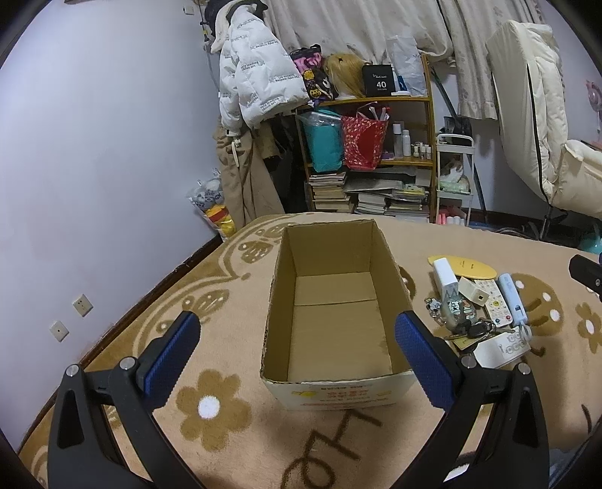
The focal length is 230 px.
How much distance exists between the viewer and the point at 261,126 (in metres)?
1.108

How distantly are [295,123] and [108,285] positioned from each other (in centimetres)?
131.8

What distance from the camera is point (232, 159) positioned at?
1.112 m

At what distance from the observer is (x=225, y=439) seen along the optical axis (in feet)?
0.652

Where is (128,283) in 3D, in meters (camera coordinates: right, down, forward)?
(-0.870, 0.190, 0.950)

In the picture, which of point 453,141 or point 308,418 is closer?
point 308,418

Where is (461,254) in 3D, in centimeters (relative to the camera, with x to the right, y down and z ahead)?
(34.0, 1.8, 39.6)

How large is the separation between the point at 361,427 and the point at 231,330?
0.826 ft

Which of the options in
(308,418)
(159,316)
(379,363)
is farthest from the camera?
(159,316)

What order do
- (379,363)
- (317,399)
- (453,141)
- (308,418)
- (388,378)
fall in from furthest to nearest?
1. (453,141)
2. (379,363)
3. (308,418)
4. (317,399)
5. (388,378)

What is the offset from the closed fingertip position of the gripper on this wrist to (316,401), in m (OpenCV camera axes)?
(0.019, 0.120, 0.063)

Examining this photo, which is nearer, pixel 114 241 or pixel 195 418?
pixel 195 418

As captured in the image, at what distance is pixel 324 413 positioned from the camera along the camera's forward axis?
222 mm

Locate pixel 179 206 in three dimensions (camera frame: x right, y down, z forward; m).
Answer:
(-0.667, -0.221, 1.177)

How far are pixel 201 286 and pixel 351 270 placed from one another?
0.320 meters

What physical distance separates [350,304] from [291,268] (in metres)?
0.111

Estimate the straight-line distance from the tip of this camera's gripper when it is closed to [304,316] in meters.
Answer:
0.228

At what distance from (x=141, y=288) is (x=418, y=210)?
1.534 meters

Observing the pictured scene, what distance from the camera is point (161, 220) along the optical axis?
1.095 meters

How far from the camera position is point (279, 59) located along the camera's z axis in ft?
2.372

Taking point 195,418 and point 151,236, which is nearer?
point 195,418

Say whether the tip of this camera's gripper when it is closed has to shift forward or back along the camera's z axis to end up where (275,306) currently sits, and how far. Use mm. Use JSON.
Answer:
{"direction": "forward", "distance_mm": 122}

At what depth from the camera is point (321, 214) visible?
0.670m

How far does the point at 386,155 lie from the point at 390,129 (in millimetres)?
141

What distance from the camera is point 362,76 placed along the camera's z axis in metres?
0.867

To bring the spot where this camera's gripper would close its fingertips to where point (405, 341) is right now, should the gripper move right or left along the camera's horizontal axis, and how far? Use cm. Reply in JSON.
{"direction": "right", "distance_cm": 5.0}

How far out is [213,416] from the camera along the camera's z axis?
226mm
